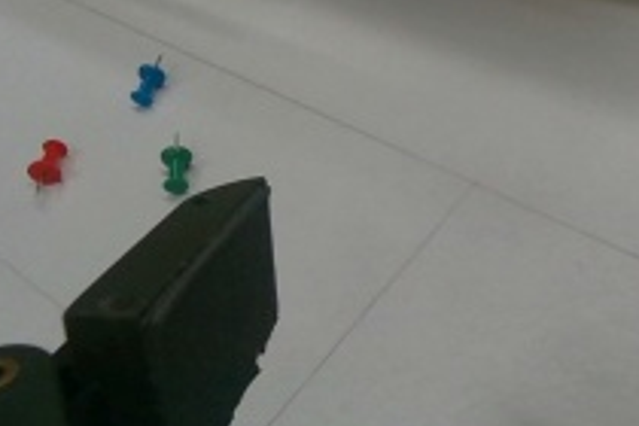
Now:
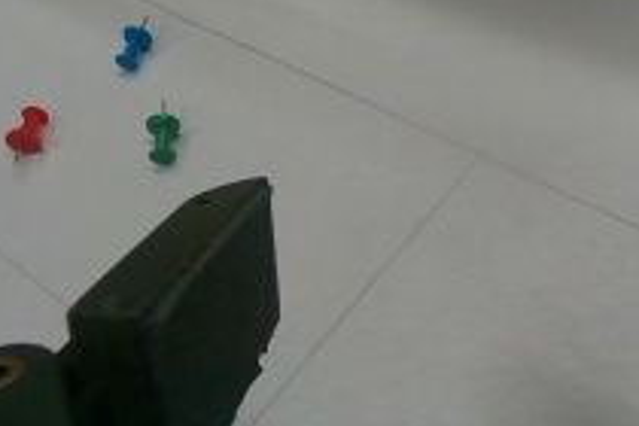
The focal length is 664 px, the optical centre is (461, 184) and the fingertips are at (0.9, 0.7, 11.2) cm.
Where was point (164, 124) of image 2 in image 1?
[177, 155]
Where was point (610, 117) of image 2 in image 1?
[595, 147]
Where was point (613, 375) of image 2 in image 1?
[599, 387]
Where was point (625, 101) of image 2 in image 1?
[609, 133]
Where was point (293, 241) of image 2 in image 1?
[299, 264]
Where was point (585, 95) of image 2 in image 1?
[572, 128]
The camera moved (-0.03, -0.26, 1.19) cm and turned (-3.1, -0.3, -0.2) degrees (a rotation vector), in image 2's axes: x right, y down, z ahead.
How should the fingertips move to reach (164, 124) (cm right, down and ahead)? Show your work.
Match in image 1: (177, 155)
Lens distortion: small
With the camera's turn undone = (177, 155) rotated by (3.1, 0.3, 0.2) degrees = (180, 118)
Disparity in x = 180 - 164 = 16 px
Pixels from centre = 180 - 461 = -281 px
Depth = (focal length * move right - pixels from centre * move ahead) / disparity = (664 * (-0.03) - (-281) * 1.19) / 16 = (-19.92 - (-334.39)) / 16 = 314.47 / 16 = 19.7 cm
Right of the camera = (x - centre x) * depth / focal length = (164 - 461) * 19.7 / 664 = -8.8 cm
Down from the camera = (y - centre y) * depth / focal length = (124 - 184) * 19.7 / 664 = -1.8 cm
Offset = (right, down, depth) - fingertips = (-8.8, -1.8, 19.7) - (0.9, 0.7, 11.2) = (-9.7, -2.5, 8.5) cm
Between the fingers? no
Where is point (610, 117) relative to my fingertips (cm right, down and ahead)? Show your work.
Match in image 1: (595, 147)
Lens distortion: small, but the shift is too small to rely on once the turn is undone
Estimated depth: about 18.8 cm
Right of the camera = (x - centre x) * depth / focal length = (610 - 461) * 18.8 / 664 = 4.2 cm
Down from the camera = (y - centre y) * depth / focal length = (117 - 184) * 18.8 / 664 = -1.9 cm
Offset = (right, down, depth) - fingertips = (4.2, -1.9, 18.8) - (0.9, 0.7, 11.2) = (3.3, -2.6, 7.6) cm
Between the fingers? no
